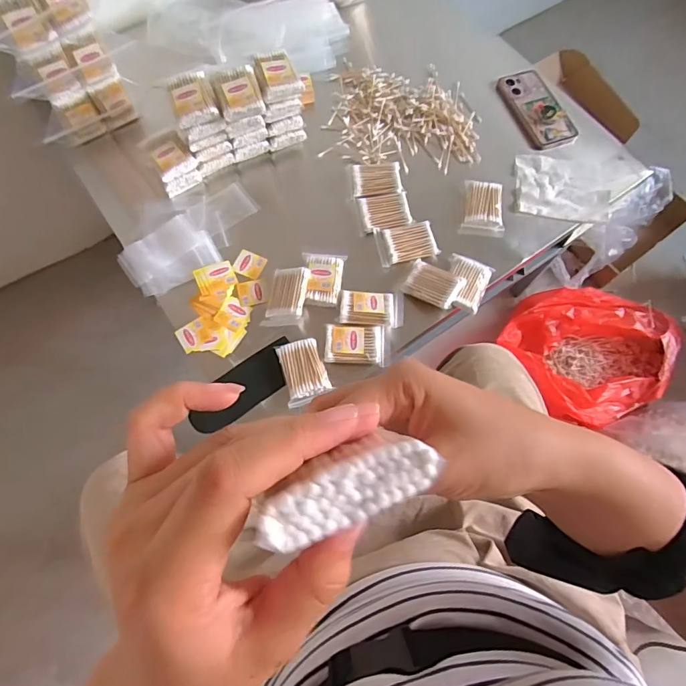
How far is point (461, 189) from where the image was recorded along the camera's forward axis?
0.69 meters

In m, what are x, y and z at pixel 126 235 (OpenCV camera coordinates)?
(-0.330, -0.164, 0.677)

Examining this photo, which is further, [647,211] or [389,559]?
[647,211]

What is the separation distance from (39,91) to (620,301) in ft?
3.88

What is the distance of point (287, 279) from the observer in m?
0.63

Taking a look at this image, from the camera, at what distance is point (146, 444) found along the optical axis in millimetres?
177

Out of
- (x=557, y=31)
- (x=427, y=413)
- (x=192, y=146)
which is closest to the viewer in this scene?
(x=427, y=413)

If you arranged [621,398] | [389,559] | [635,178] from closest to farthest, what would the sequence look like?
1. [389,559]
2. [635,178]
3. [621,398]

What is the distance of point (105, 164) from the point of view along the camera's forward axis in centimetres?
76.1

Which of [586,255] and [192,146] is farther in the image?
[586,255]

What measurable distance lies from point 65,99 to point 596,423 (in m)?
1.12

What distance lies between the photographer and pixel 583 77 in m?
1.18

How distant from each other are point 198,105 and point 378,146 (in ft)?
0.93

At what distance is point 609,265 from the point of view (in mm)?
1090

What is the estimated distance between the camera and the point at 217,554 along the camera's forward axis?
0.13 metres

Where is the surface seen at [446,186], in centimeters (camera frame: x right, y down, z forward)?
(16.2, -24.3, 69.2)

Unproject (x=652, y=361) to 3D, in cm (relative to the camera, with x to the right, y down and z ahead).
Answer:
(73.0, 4.3, 104.9)

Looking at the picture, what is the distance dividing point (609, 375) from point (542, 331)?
0.19 m

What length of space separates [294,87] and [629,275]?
101.7 centimetres

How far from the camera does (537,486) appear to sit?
20.9cm

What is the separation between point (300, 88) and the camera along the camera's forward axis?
631 mm

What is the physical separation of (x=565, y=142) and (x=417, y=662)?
79.0 cm
